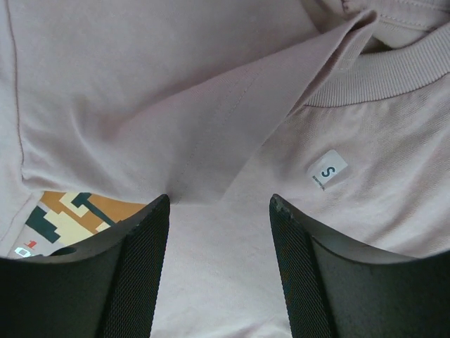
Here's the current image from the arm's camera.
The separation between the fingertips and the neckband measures 9.7 centimeters.
